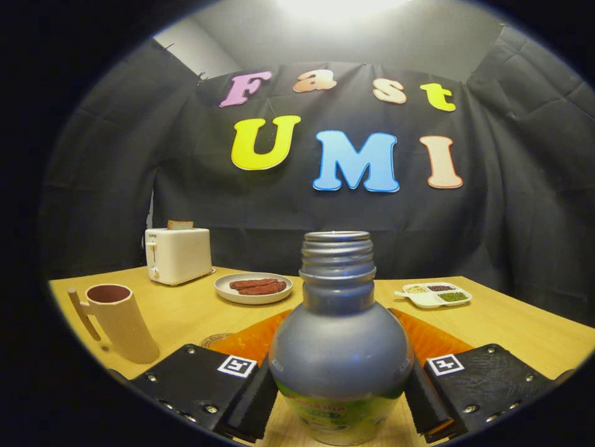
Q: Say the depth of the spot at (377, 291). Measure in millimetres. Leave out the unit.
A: 487
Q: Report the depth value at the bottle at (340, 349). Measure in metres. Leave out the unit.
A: 0.066
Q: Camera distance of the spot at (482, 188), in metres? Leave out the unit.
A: 0.601
